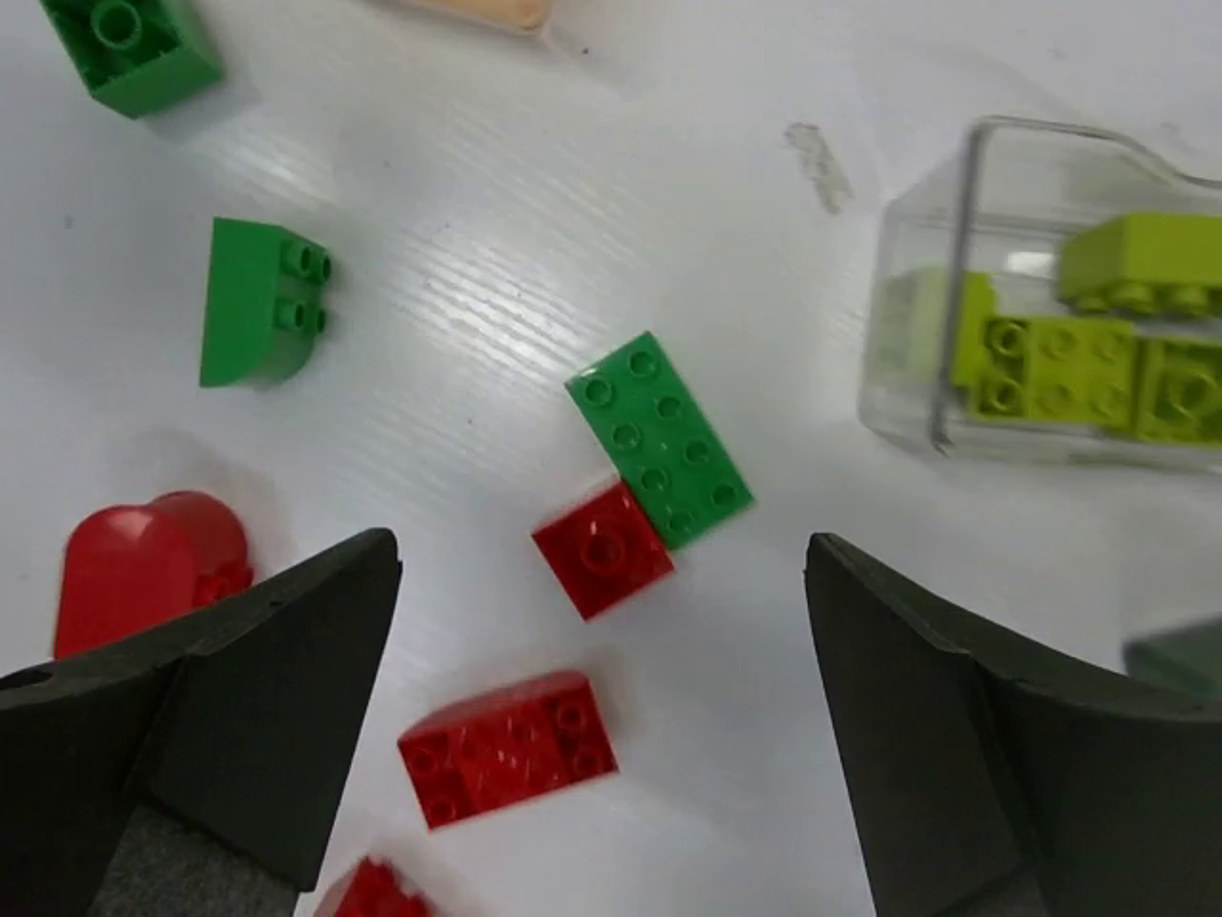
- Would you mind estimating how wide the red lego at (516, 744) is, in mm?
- 33 millimetres.
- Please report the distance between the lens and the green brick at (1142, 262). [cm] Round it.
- 21 centimetres.
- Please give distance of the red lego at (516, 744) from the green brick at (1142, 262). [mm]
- 228 millimetres.
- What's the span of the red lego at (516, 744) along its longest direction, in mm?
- 60 millimetres.
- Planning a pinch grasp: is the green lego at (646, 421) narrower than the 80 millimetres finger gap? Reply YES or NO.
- YES.
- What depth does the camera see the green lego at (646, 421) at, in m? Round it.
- 0.23 metres.
